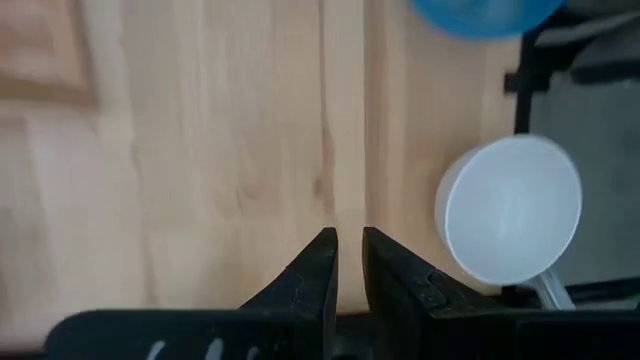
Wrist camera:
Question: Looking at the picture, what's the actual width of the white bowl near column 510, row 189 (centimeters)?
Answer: 15.7 centimeters or so.

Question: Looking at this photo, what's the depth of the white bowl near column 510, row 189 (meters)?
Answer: Roughly 0.375 meters from the viewpoint.

